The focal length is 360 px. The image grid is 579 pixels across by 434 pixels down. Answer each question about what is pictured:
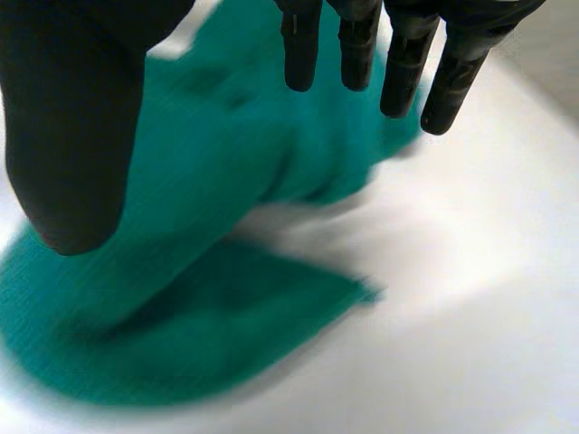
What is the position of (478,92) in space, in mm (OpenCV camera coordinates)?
(296, -188, 546)

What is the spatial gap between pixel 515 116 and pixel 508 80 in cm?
12.2

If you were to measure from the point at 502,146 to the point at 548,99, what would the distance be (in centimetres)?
23.2

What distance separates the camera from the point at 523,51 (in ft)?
2.021

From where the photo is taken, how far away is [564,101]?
57.6cm

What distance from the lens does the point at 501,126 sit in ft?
1.627

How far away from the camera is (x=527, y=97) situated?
589 millimetres

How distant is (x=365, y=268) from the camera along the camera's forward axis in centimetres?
32.4

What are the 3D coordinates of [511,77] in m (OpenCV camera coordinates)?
(0.395, -0.240, 0.619)

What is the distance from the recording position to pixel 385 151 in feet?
1.299

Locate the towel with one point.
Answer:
(182, 272)

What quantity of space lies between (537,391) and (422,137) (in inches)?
10.86

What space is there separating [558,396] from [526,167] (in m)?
0.273

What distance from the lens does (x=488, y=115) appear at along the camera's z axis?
50.7cm

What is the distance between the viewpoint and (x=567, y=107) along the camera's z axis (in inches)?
22.57
